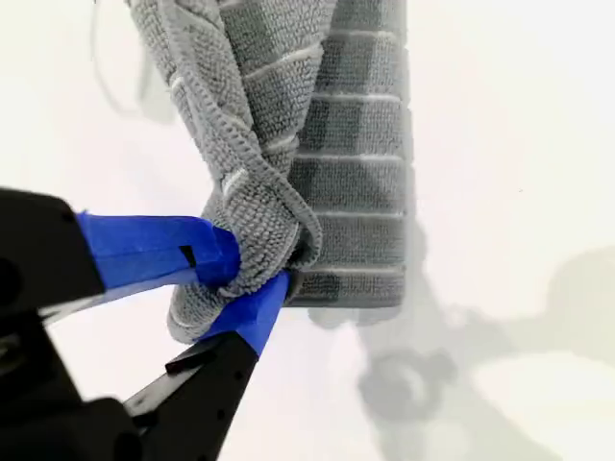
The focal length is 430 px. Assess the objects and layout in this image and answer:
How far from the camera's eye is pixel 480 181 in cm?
18.0

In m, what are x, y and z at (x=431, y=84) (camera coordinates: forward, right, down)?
(0.179, 0.050, -0.060)

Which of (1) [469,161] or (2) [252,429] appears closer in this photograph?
(1) [469,161]

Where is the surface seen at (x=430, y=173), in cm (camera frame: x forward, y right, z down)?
(18.8, 5.2, -2.4)

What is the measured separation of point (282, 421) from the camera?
0.794 ft

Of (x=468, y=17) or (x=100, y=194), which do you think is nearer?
(x=468, y=17)

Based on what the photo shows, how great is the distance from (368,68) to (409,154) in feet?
0.136

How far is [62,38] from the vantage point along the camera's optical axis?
25.3 centimetres

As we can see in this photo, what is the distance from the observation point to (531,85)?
6.47 inches

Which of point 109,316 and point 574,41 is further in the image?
point 109,316

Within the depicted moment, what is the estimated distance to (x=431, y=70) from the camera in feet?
0.584

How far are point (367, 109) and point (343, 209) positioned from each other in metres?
0.040

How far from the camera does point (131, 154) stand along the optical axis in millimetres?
249

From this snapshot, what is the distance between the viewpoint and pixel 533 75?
16.3cm

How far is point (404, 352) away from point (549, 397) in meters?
0.062

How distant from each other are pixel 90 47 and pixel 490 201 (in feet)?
0.750

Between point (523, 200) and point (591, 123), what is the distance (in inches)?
1.41

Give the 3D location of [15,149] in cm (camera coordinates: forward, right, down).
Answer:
(28.6, -19.4, -5.3)

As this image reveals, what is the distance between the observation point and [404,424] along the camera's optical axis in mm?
214

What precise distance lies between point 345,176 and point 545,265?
0.291 feet

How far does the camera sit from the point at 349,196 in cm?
17.2
